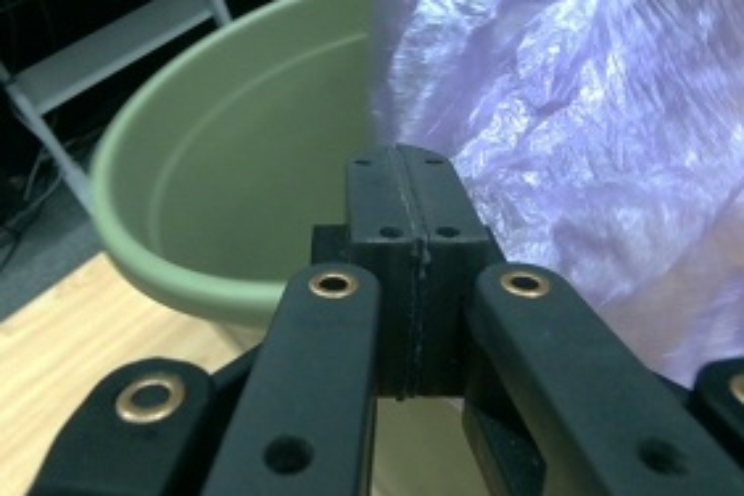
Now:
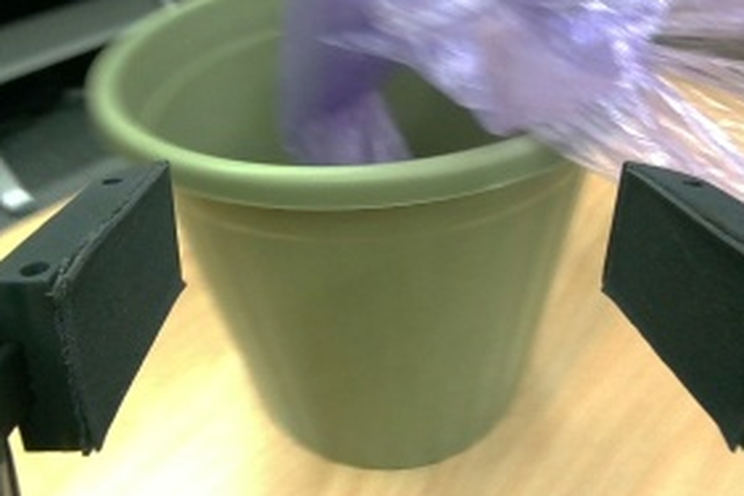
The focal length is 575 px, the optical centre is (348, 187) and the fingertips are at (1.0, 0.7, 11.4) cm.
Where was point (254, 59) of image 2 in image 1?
[278, 89]
